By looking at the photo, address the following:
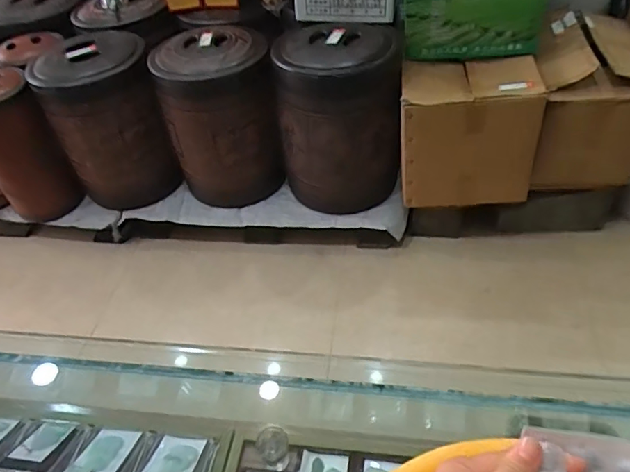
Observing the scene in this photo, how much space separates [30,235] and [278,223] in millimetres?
1052

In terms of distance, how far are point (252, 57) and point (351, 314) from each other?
0.88 meters

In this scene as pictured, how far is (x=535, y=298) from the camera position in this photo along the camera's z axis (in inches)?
65.28

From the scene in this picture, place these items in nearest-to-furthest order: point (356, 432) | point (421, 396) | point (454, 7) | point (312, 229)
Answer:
1. point (421, 396)
2. point (356, 432)
3. point (454, 7)
4. point (312, 229)

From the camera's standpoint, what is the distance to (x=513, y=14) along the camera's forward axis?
1434mm

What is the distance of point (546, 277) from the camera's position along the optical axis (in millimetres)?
1703

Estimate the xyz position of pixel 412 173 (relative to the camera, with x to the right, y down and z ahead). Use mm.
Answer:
(303, -195, 1585)

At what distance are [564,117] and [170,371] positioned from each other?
1.28 meters

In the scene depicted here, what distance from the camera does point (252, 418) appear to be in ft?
2.17

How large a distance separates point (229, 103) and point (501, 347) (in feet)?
3.71

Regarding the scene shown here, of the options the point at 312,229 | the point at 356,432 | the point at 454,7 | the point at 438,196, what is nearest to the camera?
the point at 356,432

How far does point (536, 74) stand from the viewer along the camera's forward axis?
4.753 ft

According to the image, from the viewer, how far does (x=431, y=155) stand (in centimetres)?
152.4

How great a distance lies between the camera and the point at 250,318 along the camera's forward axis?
173.9 centimetres

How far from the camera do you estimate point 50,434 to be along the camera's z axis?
0.62 meters

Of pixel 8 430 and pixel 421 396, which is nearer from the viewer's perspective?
pixel 421 396

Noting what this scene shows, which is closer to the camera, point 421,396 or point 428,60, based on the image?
point 421,396

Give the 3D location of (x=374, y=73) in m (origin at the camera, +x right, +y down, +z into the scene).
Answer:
(0.178, -0.489, 1.529)

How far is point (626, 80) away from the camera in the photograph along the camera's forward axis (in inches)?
55.99

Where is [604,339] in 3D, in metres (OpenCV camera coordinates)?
(0.859, 0.306, 1.513)

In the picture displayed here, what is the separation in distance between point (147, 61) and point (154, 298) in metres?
0.78

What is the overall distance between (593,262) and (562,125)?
53.9 cm

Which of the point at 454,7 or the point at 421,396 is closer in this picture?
the point at 421,396
